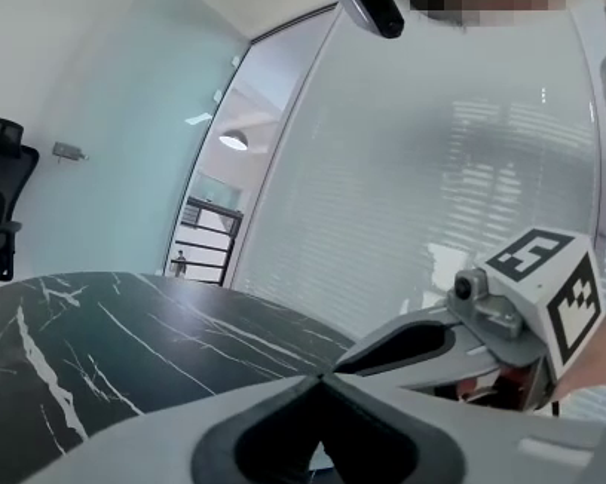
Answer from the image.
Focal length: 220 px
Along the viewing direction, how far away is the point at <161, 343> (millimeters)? 306
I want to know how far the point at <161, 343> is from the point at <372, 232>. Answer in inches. 23.2
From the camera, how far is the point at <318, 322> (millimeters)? 667
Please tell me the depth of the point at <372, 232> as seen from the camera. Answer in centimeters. 65.6
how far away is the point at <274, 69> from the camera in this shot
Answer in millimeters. 1735
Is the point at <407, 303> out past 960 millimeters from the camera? no
